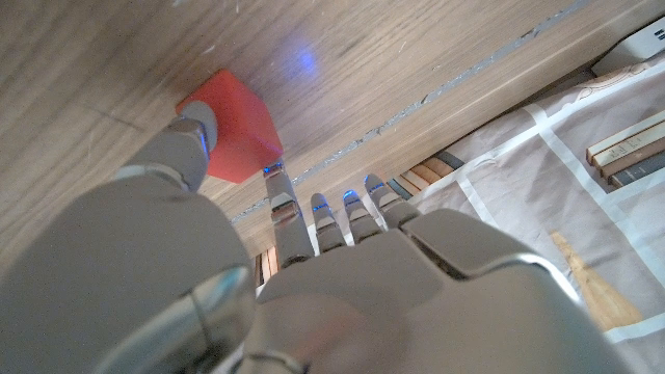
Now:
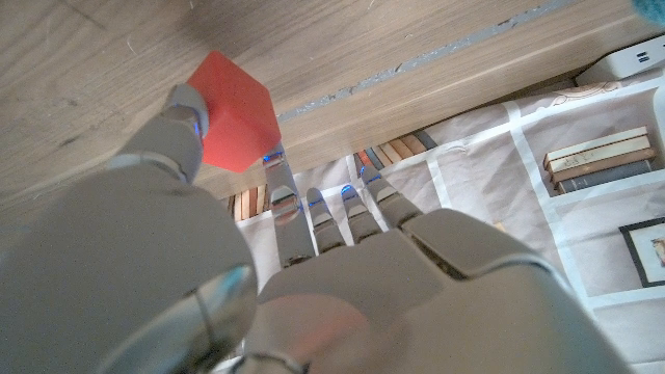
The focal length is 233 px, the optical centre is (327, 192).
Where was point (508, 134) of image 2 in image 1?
[538, 137]
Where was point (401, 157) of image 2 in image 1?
[428, 182]
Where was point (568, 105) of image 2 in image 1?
[596, 95]
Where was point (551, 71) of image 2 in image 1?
[568, 67]
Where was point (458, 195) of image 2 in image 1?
[501, 210]
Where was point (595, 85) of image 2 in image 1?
[620, 71]
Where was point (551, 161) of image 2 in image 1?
[594, 155]
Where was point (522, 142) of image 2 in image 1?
[556, 143]
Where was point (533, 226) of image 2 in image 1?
[597, 229]
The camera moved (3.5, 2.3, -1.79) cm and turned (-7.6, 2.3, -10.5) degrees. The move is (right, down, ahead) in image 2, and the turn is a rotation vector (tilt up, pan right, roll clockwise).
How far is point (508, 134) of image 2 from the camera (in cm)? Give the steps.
In image 1: (538, 137)
Lens distortion: small
Corrected for the turn = (538, 137) rotated by (7.6, -2.3, 10.5) degrees = (536, 145)
Shift in x = 536 − 508 = 28 px
Pixels from centre = 536 − 327 = 209 px
Depth = (focal length × move right − pixels from centre × move ahead) / shift = (233 × 3.5 − 209 × (-1.79)) / 28 = (815.5 − (-374.11)) / 28 = 1189.61 / 28 = 42.5 cm
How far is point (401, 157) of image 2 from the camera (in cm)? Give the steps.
In image 1: (428, 182)
Lens distortion: small
Corrected for the turn = (428, 182) rotated by (7.6, -2.3, 10.5) degrees = (421, 169)
Shift in x = 421 − 401 = 20 px
Pixels from centre = 421 − 327 = 94 px
Depth = (focal length × move right − pixels from centre × move ahead) / shift = (233 × 3.5 − 94 × (-1.79)) / 20 = (815.5 − (-168.26)) / 20 = 983.76 / 20 = 49.2 cm
